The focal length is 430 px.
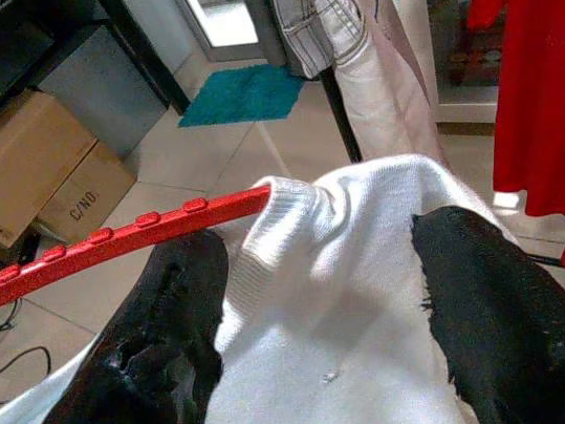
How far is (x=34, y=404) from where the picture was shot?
0.408ft

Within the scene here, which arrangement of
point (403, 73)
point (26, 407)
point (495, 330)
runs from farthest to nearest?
point (403, 73), point (26, 407), point (495, 330)

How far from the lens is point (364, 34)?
0.383m

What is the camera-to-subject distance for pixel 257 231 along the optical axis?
0.102m

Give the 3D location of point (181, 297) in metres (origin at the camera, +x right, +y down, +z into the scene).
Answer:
(-0.017, 0.015, 0.074)

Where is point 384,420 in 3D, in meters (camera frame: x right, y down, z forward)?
(0.043, 0.087, 0.175)

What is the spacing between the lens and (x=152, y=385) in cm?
6.3

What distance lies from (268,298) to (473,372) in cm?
5.5

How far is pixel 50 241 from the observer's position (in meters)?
1.566

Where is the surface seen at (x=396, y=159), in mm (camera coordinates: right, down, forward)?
(32, -15, 116)

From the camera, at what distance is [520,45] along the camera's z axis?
47.6 cm

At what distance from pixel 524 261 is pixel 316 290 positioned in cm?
6.5

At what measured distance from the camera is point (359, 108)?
0.440 meters

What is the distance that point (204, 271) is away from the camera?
0.085 meters

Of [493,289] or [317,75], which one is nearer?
[493,289]

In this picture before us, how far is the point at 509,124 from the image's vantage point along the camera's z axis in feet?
1.837

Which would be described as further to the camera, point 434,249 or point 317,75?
point 317,75

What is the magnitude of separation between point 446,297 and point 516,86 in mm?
528

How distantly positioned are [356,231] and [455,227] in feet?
0.118

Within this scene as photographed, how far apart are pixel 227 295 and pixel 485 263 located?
0.063m

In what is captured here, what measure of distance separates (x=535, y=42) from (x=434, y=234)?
47.9cm

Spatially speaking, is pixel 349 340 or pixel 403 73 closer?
pixel 349 340

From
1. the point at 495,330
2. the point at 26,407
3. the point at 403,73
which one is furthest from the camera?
the point at 403,73
